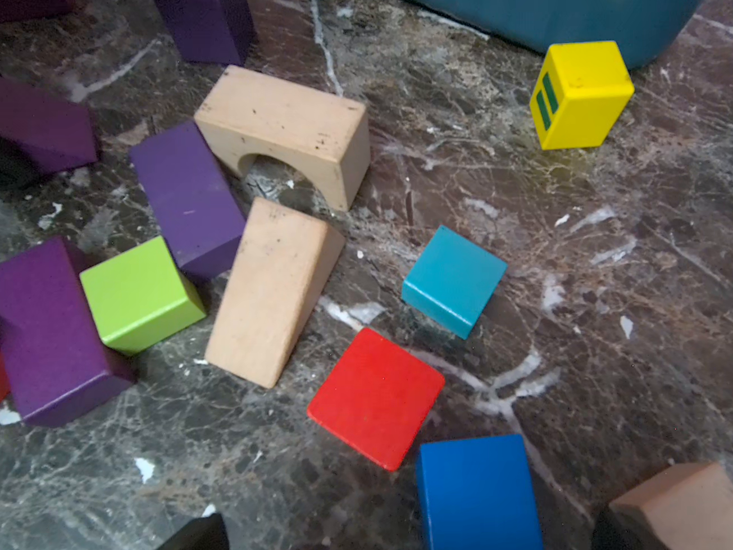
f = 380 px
Input: If the picture were mirrored top-to-bottom, would the blue block seen at (473, 480) then sit nearer the top edge than the yellow cube seen at (582, 91)?
Output: yes
Input: If the blue block seen at (473, 480) tows the green cube seen at (144, 302) behind it, which way is the pair heading in the image, right or left?
Output: right
Input: Would a line sliding down from the top of the photo reach the yellow cube seen at (582, 91) before the green cube seen at (144, 302)?
Output: yes
Input: In a depth image where larger numbers mean farther from the camera, which would have the larger value, the yellow cube seen at (582, 91) or the blue block seen at (473, 480)?
Output: the yellow cube
Input: After applying np.flipud to the image, which would appear lower, the blue block seen at (473, 480) or the green cube seen at (144, 302)?
Output: the green cube
Input: Pushing the green cube seen at (144, 302) away from the yellow cube seen at (582, 91): right or left, camera view?
Output: left
